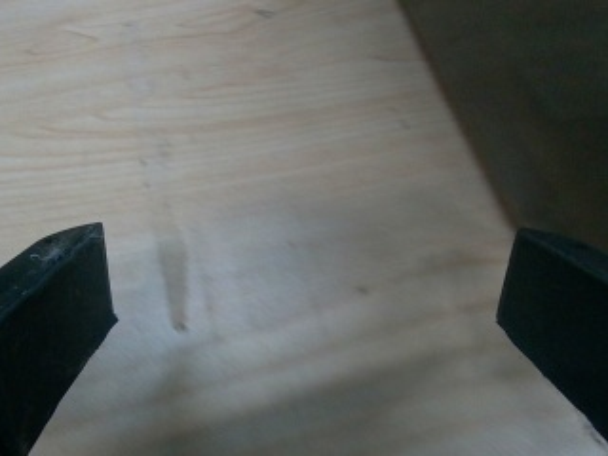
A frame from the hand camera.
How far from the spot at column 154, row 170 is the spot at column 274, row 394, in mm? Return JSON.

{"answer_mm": 88}

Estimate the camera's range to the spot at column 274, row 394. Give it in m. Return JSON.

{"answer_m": 0.110}

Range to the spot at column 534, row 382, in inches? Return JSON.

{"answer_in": 4.5}

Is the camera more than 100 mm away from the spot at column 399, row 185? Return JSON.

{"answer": true}

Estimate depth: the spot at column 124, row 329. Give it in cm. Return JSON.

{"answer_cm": 11.6}

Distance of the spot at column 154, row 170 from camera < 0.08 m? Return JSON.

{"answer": false}

